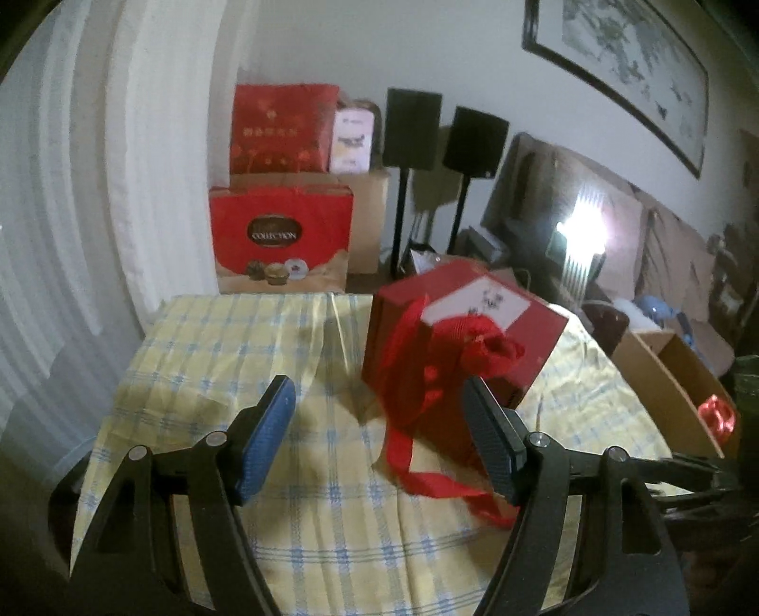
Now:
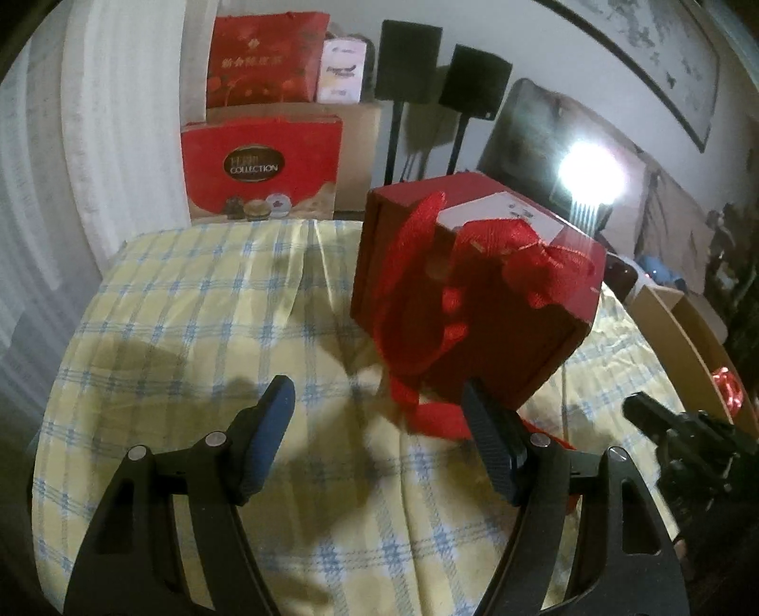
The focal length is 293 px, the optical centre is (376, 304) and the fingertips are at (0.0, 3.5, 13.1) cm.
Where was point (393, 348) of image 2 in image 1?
[392, 405]
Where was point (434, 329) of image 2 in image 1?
[420, 394]
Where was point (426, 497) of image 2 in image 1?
[416, 511]
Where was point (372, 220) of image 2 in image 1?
[377, 310]
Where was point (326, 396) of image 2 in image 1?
[342, 440]
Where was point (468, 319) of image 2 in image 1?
[443, 386]
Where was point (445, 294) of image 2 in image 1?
[426, 369]
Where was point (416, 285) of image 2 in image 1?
[408, 364]
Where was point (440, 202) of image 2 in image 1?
[424, 302]
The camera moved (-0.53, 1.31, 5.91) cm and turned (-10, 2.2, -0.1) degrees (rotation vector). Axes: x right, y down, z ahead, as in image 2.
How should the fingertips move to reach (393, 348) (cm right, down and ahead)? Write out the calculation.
Same point in image 1: (392, 405)
Lens distortion: small
Without the rotation = (392, 405) rotated by (10, -2.2, 0.1) degrees = (380, 350)
Shift in x = 380 − 393 = -13 px
Pixels from centre = 380 − 376 = 4 px
Depth = (focal length × move right − pixels from centre × move ahead) ÷ shift = (293 × (-0.53) − 4 × 5.91) ÷ (-13) = (-155.29 − 23.64) ÷ (-13) = -178.93 ÷ (-13) = 13.8 cm
Right of the camera = (x − centre x) × depth ÷ focal length = (393 − 376) × 13.8 ÷ 293 = 0.8 cm
Down from the camera = (y − centre y) × depth ÷ focal length = (348 − 304) × 13.8 ÷ 293 = 2.1 cm
Offset = (right, down, depth) − fingertips = (0.8, 2.1, 13.8) − (0.0, 3.5, 13.1) = (0.8, -1.4, 0.7) cm
Would closing now pinch that exact spot? maybe
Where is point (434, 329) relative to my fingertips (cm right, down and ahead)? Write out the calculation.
Same point in image 1: (420, 394)
Lens distortion: small
Without the rotation = (420, 394) rotated by (10, -2.2, 0.1) degrees = (407, 340)
Shift in x = 407 − 434 = -27 px
Pixels from centre = 407 − 376 = 31 px
Depth = (focal length × move right − pixels from centre × move ahead) ÷ shift = (293 × (-0.53) − 31 × 5.91) ÷ (-27) = (-155.29 − 183.21) ÷ (-27) = -338.5 ÷ (-27) = 12.5 cm
Right of the camera = (x − centre x) × depth ÷ focal length = (434 − 376) × 12.5 ÷ 293 = 2.5 cm
Down from the camera = (y − centre y) × depth ÷ focal length = (329 − 304) × 12.5 ÷ 293 = 1.1 cm
Offset = (right, down, depth) − fingertips = (2.5, 1.1, 12.5) − (0.0, 3.5, 13.1) = (2.5, -2.4, -0.6) cm
Would closing now pinch that exact spot? no
